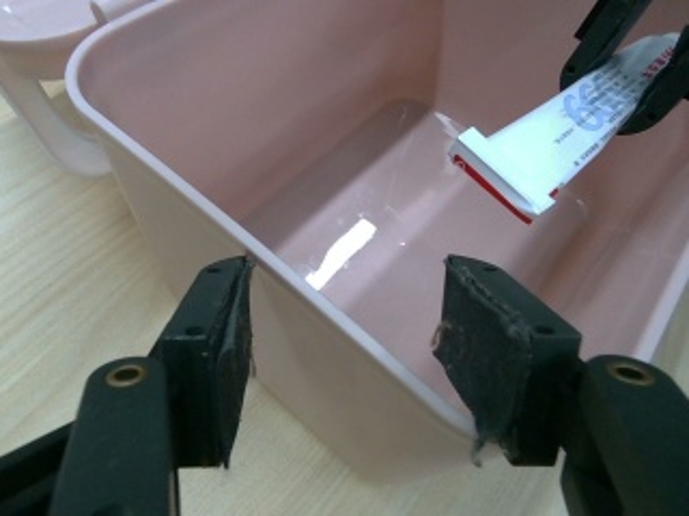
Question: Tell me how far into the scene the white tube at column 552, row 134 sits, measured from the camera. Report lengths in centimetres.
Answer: 15.6

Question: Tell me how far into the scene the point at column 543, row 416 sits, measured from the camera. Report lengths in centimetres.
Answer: 7.1

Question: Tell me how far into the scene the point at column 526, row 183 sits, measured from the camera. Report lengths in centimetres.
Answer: 14.7

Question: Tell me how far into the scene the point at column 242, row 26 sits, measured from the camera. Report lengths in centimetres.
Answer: 16.5

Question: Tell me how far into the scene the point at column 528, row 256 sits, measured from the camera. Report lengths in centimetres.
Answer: 26.3

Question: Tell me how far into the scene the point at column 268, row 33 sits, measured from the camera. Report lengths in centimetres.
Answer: 17.7

